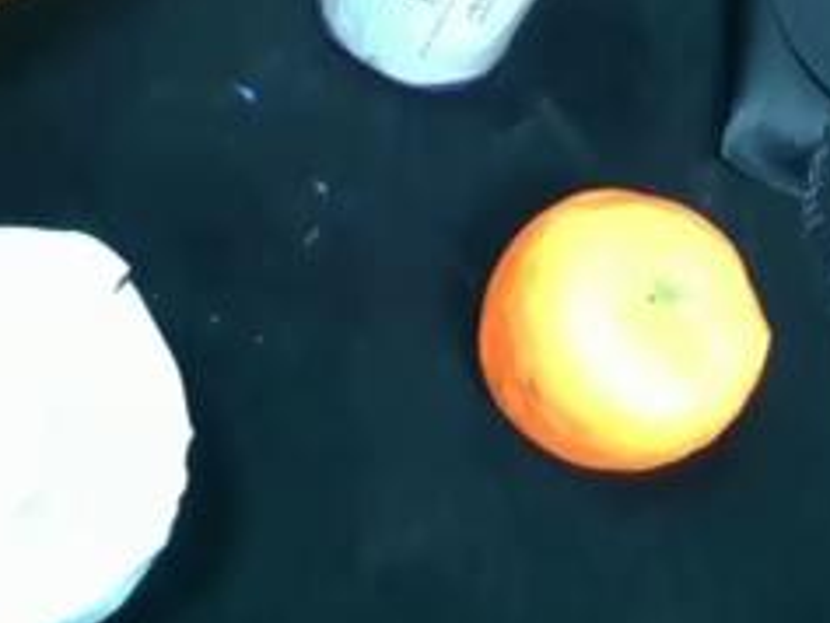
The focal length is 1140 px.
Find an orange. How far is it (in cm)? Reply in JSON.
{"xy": [625, 330], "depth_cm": 28.4}
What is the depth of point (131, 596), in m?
0.28
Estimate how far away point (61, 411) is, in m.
0.27
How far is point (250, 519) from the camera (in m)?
0.29
